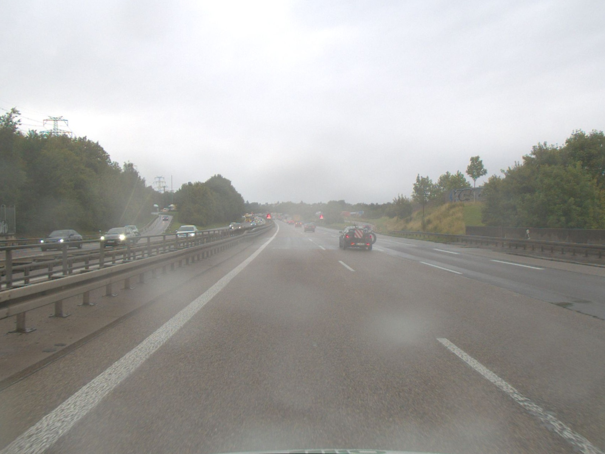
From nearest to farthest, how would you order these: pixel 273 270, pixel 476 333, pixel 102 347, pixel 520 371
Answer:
pixel 520 371 → pixel 102 347 → pixel 476 333 → pixel 273 270

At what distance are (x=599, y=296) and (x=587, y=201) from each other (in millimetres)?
34021

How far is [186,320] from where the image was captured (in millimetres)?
9798

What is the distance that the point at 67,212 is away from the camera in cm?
7540

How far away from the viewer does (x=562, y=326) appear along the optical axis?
9636mm

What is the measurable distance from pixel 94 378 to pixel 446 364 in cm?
379

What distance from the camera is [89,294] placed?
10915 millimetres

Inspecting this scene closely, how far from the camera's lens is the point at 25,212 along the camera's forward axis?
215 feet

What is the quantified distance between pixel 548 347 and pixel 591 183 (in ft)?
136

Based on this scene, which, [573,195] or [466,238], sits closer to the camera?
[573,195]

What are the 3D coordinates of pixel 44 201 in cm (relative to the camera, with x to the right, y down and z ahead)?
(-2840, -271, 6722)

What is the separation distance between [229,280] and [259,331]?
8022 mm

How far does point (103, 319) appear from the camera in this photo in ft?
30.6

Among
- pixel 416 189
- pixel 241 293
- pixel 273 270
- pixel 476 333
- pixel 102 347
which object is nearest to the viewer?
pixel 102 347

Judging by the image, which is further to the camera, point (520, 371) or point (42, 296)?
point (42, 296)

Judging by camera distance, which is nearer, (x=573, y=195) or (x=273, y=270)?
(x=273, y=270)

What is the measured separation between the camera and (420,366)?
6.74 meters

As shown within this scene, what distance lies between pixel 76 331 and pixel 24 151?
220 feet

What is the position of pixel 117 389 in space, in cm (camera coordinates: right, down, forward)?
(-175, 147, 581)

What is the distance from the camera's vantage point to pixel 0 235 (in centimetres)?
5292

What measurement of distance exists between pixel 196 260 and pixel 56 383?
1760cm

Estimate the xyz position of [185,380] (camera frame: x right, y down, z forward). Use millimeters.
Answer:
(-1182, 1478, 6180)

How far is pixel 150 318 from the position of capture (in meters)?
10.1
